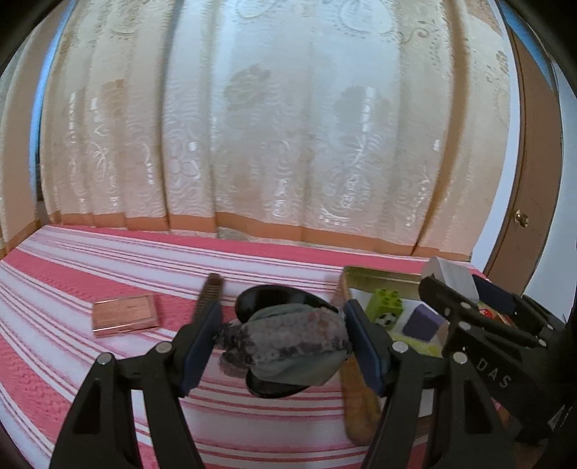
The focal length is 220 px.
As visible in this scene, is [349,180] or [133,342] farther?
[349,180]

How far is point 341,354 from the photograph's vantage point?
78mm

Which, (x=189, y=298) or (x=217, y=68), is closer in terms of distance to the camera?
(x=189, y=298)

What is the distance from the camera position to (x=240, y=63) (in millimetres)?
262

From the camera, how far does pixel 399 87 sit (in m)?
0.266

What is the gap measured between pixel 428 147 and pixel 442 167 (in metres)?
0.062

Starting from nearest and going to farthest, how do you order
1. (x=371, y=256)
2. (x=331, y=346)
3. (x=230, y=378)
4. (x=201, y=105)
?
(x=331, y=346)
(x=230, y=378)
(x=201, y=105)
(x=371, y=256)

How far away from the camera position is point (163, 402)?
0.045 metres

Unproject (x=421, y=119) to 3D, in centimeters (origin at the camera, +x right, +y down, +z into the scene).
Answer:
(26.3, -23.8, 30.2)

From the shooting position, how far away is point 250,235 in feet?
1.311

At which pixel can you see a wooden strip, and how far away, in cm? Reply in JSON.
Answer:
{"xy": [359, 408], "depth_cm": 12.1}

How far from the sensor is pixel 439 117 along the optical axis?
0.932 ft

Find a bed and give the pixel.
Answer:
(72, 274)

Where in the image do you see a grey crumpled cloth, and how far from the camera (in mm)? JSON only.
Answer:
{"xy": [289, 343], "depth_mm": 73}

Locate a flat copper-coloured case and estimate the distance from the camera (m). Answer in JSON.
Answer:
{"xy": [124, 314], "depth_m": 0.171}

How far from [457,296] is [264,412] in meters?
0.162

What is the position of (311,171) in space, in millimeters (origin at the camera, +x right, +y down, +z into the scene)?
(50, -127, 356)

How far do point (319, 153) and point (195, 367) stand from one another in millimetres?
350

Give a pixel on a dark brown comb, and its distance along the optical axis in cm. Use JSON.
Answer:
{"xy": [211, 288], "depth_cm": 24.1}

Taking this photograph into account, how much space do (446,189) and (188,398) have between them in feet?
1.731

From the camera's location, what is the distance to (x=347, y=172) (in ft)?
1.144

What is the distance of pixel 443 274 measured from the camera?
0.409 ft
